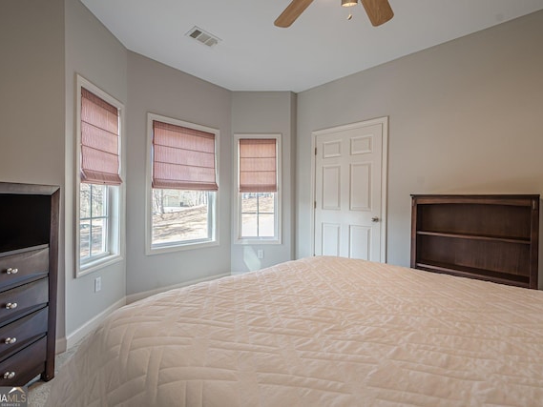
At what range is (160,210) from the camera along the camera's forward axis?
3307 mm

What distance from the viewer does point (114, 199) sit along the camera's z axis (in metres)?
2.86

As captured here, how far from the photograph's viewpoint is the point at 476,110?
252cm

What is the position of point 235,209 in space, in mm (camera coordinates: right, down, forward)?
(-511, 81, 3931)

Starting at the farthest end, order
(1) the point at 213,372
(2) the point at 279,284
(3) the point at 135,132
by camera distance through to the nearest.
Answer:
(3) the point at 135,132
(2) the point at 279,284
(1) the point at 213,372

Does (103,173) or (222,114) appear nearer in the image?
(103,173)

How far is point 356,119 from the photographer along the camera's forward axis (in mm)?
3412

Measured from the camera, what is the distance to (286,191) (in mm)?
3974

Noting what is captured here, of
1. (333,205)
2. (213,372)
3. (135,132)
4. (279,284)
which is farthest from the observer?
(333,205)

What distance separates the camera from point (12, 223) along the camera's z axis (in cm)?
180

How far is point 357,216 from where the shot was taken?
3396 mm

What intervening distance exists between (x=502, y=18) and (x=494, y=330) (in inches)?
106

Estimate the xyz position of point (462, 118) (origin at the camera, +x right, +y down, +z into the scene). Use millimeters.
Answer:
(1788, -795, 2606)

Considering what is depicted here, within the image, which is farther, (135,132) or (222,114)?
(222,114)

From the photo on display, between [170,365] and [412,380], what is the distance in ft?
2.13

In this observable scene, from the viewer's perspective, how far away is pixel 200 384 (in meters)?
0.72

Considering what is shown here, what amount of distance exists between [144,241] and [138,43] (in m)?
2.06

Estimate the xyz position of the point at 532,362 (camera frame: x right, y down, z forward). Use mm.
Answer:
(733, 447, 780)

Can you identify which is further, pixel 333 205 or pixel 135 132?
pixel 333 205

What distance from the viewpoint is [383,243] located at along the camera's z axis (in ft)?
10.3

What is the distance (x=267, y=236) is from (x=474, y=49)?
3.07 m

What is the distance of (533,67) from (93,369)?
347cm

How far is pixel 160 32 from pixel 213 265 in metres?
2.72
